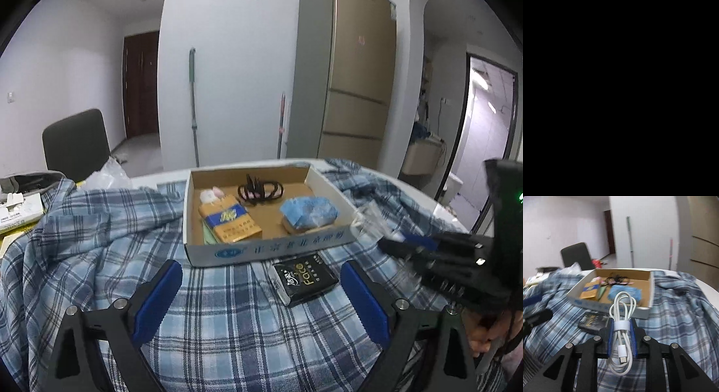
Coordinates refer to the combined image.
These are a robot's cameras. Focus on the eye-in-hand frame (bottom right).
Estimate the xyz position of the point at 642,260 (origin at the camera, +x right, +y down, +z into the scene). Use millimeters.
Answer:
(321, -506, 1322)

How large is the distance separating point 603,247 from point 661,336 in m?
3.913

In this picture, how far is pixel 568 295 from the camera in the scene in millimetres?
245

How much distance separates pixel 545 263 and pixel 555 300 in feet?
5.361

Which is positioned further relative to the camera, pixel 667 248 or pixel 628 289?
pixel 667 248

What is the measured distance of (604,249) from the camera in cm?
358.1

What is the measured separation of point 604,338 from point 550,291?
38.8cm

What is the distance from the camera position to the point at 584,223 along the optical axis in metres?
2.036

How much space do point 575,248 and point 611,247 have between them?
10.880ft

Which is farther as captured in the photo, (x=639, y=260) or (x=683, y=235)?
(x=639, y=260)

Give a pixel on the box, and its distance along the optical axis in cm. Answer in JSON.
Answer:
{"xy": [644, 312], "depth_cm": 19.0}

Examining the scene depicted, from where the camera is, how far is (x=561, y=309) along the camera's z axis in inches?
10.21

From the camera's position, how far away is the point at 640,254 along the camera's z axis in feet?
4.182

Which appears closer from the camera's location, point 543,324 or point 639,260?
point 543,324

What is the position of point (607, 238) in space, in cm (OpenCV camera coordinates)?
(-59.5, -253.0, 361.7)

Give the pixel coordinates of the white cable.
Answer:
(622,325)

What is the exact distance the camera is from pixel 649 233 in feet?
3.430

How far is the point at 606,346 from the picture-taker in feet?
0.230

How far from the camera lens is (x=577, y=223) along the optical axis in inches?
69.57
